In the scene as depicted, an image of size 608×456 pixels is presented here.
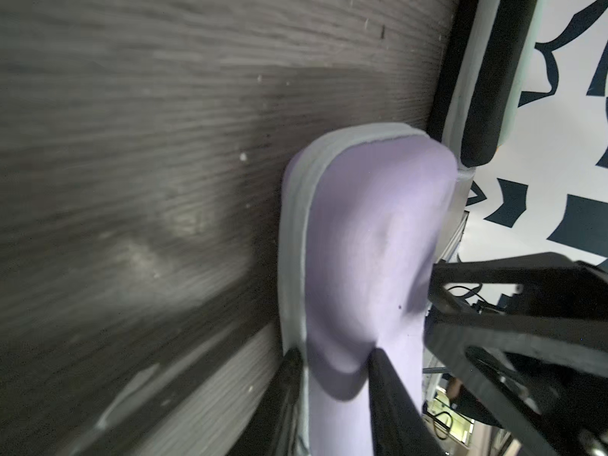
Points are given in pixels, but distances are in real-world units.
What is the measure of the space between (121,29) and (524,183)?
26.71 inches

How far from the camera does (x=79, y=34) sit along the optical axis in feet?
0.14

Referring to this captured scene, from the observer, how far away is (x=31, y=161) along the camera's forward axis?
0.04 meters

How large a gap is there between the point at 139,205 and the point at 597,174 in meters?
0.69

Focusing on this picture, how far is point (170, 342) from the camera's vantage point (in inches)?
2.96

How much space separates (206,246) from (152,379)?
37mm

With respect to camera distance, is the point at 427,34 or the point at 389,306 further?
the point at 427,34

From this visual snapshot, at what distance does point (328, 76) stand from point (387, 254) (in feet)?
0.20

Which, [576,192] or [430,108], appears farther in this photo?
[576,192]

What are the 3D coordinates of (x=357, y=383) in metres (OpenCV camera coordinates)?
(0.019, 0.050, 0.087)

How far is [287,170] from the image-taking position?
0.268 ft

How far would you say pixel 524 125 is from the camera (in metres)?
0.47

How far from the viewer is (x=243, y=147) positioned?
0.232 feet

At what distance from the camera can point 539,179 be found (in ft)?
1.57

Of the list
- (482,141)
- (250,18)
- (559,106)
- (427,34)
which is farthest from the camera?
(559,106)

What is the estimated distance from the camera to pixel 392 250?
0.08m

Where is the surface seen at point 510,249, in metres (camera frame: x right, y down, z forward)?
(0.489, 0.049, 0.556)

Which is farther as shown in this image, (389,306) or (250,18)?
(389,306)

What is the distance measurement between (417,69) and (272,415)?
6.60 inches

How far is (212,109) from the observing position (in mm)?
62

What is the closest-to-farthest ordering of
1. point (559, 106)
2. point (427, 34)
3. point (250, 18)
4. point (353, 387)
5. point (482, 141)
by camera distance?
point (250, 18)
point (353, 387)
point (427, 34)
point (482, 141)
point (559, 106)

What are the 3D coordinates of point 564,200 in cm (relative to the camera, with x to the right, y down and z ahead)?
(52.7, -5.2, 46.0)
